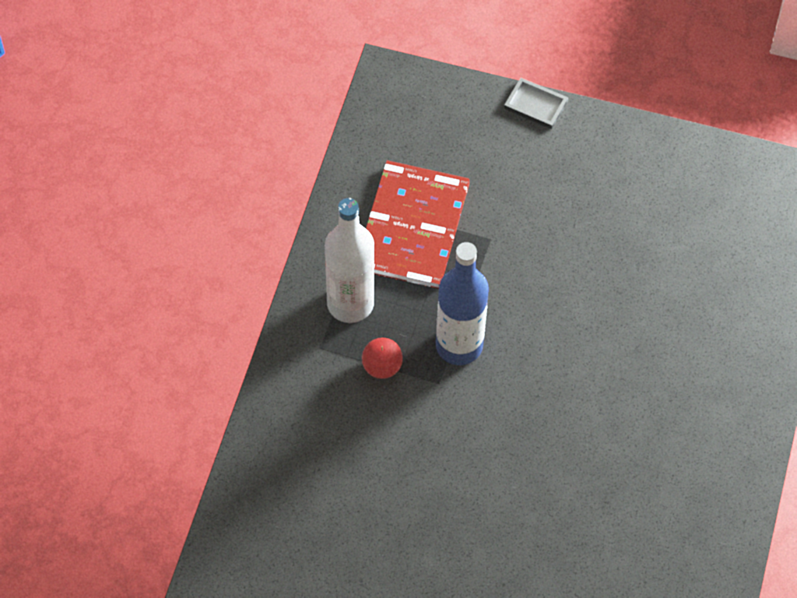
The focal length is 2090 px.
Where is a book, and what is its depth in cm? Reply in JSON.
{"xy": [415, 223], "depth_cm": 346.0}
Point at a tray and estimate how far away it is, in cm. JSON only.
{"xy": [535, 103], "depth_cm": 359.3}
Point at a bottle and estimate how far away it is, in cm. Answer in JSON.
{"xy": [349, 266], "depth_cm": 322.5}
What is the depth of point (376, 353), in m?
3.296
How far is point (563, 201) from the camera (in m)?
3.503
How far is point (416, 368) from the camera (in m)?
3.349
